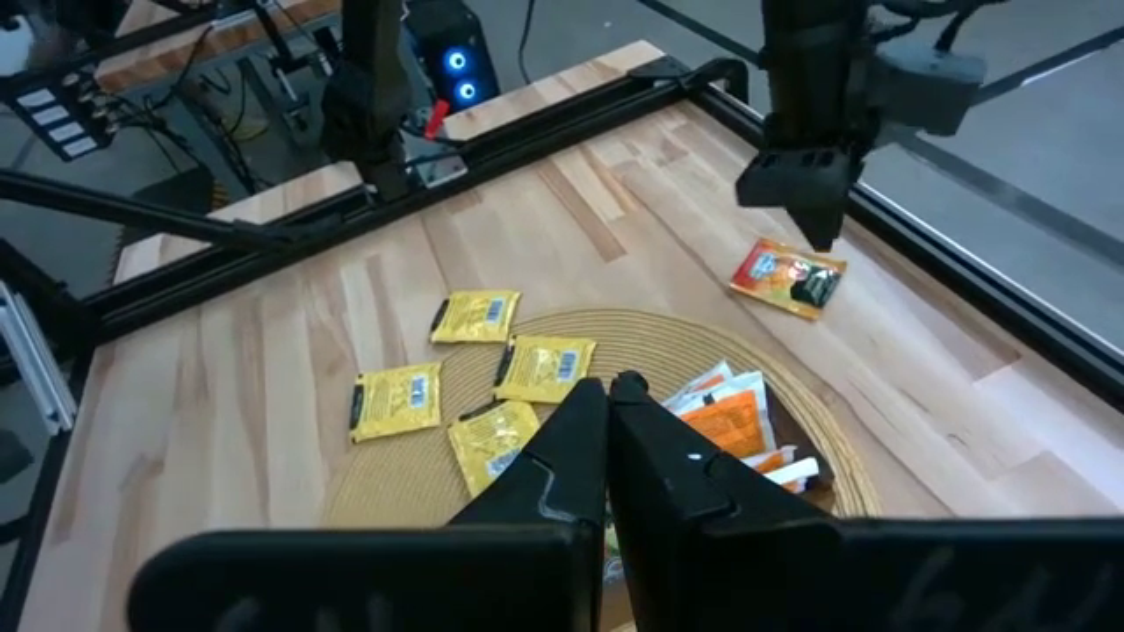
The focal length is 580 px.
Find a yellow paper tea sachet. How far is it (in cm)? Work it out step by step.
Pixel: (396, 404)
Endpoints: (352, 408), (438, 395)
Size in pixels = √((438 − 352)² + (408 − 395)²) = 87 px
Real size ≈ 7.3 cm
Distance from the camera = focal length × real size ÷ size in pixels = 580 × 7.3 ÷ 87 = 48.7 cm
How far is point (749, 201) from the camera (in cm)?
33.7
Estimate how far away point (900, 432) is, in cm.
36.7
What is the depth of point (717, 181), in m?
0.575
